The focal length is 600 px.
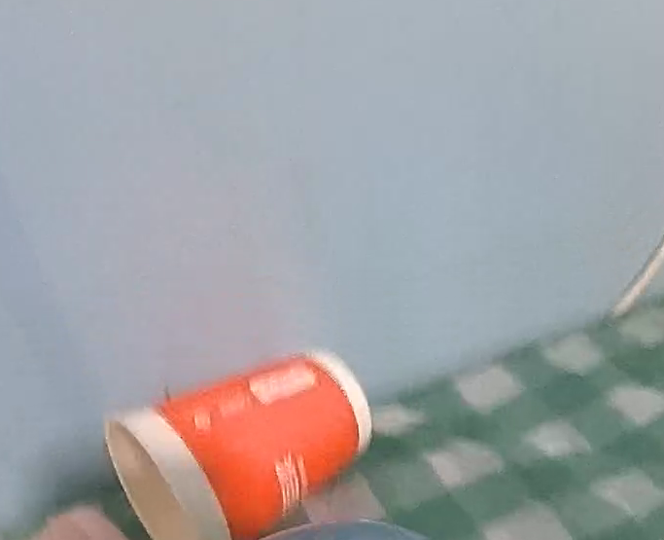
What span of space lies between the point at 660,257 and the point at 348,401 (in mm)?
266

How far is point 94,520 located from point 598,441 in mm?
258

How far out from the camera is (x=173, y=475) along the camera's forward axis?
0.22 m

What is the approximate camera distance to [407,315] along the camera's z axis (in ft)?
1.12

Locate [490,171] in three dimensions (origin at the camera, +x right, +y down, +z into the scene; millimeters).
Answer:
(87, -57, 321)

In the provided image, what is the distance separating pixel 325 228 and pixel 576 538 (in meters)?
0.20

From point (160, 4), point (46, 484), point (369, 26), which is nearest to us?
point (160, 4)

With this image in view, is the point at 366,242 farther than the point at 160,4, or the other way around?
the point at 366,242

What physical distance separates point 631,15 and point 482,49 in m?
0.11

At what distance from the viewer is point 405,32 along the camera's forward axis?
0.28 meters

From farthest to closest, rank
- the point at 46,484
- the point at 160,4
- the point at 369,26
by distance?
the point at 46,484 > the point at 369,26 > the point at 160,4

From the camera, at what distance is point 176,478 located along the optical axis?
218 millimetres

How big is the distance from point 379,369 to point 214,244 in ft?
0.42

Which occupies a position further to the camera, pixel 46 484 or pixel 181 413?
pixel 46 484

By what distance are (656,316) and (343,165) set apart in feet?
0.83

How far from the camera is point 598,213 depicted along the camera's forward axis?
0.36 meters

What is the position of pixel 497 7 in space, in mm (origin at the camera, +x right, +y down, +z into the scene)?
(85, -141, 284)

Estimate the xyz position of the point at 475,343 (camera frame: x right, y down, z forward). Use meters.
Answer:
(0.090, 0.044, 0.365)

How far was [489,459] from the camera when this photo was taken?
0.974ft

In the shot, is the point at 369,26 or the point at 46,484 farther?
the point at 46,484

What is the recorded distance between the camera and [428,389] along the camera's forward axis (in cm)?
35.3

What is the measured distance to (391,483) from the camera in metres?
0.29

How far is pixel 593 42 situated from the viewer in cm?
30.8
